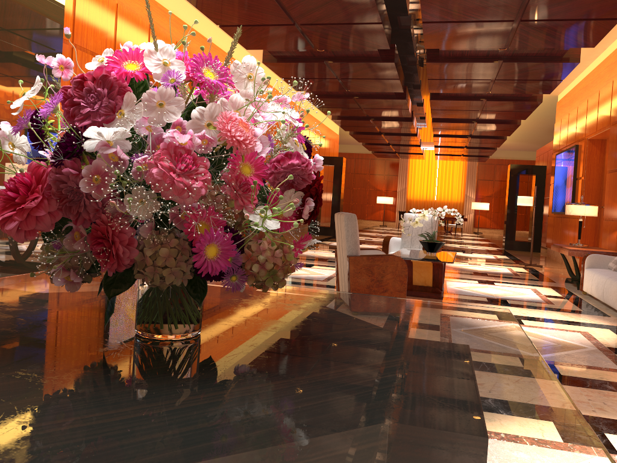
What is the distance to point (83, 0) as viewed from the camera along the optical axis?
6.23 metres

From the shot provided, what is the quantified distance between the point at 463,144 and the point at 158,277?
17974mm

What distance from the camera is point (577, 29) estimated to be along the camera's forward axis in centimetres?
633

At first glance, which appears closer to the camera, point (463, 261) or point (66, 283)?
point (66, 283)

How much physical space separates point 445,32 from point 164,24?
4170 millimetres

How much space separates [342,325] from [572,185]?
37.2 ft

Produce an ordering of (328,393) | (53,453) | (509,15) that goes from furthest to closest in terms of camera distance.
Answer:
(509,15) → (328,393) → (53,453)

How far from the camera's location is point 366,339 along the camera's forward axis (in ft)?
4.01

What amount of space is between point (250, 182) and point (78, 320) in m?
0.57

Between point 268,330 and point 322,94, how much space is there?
10.6 m

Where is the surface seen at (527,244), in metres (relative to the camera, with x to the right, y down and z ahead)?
(6.32, 0.99, 15.40)

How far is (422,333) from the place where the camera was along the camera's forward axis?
132cm

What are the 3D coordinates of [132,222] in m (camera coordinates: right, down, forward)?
(-0.35, 0.02, 1.05)

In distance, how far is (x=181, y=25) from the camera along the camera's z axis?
337 inches

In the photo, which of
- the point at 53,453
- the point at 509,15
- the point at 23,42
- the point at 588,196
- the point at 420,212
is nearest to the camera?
the point at 53,453

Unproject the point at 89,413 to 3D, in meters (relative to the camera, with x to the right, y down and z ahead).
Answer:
(-0.30, 0.28, 0.73)

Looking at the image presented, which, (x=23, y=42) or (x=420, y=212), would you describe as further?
(x=420, y=212)

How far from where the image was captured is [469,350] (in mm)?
1184

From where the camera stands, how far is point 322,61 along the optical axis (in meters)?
8.56

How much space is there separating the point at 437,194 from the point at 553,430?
27.1 metres

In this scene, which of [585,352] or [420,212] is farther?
[420,212]

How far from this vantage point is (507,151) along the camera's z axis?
26.5m

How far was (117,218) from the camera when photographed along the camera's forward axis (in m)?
0.95
